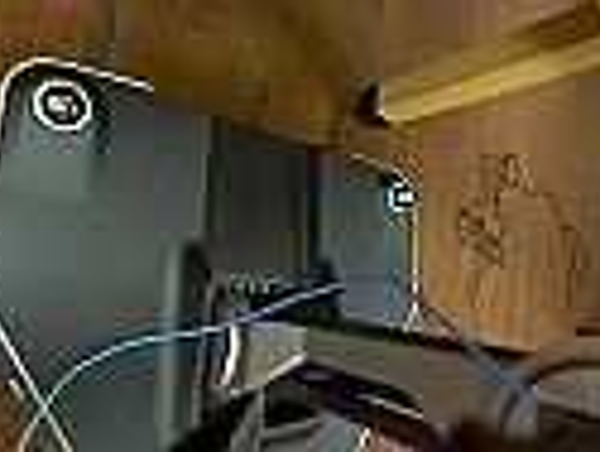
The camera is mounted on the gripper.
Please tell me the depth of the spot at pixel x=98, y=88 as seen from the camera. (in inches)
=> 20.2 in
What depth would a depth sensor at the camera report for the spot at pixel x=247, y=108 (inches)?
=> 36.9 in
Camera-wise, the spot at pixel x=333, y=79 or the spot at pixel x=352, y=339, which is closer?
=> The spot at pixel x=352, y=339
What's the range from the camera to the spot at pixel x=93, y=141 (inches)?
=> 19.8 in
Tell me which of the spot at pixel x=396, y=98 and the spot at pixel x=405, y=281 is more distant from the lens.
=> The spot at pixel x=396, y=98
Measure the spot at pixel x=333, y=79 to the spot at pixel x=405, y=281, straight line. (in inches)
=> 22.0 in
